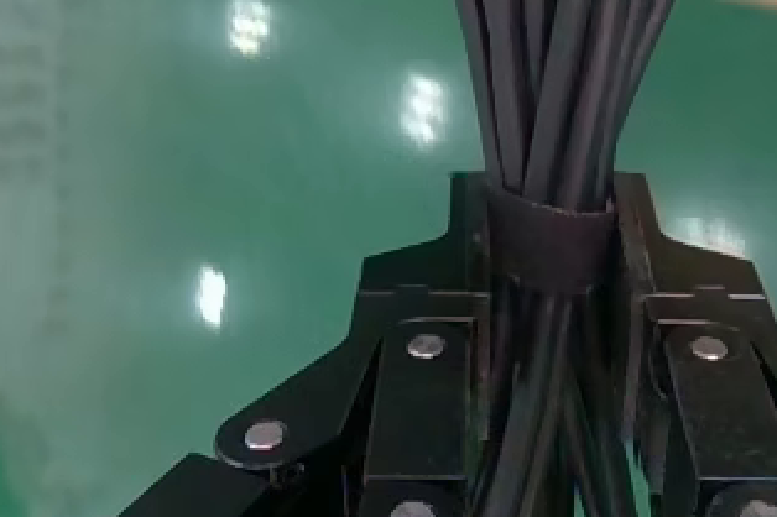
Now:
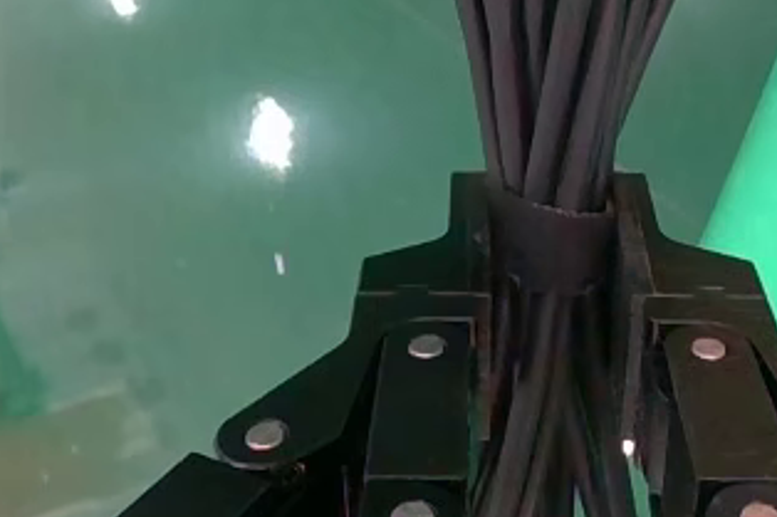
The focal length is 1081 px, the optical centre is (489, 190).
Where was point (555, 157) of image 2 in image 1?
on the gripper
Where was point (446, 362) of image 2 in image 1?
on the gripper
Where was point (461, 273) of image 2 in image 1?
on the gripper
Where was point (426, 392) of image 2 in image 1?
on the gripper
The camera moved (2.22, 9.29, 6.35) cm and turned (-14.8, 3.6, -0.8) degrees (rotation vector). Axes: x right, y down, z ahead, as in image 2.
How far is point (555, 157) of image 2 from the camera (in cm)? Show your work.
In image 1: it moves with the camera, so can't triangulate
Depth ≈ 14.9 cm
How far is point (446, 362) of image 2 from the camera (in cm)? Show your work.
In image 1: it moves with the camera, so can't triangulate
Depth ≈ 11.8 cm
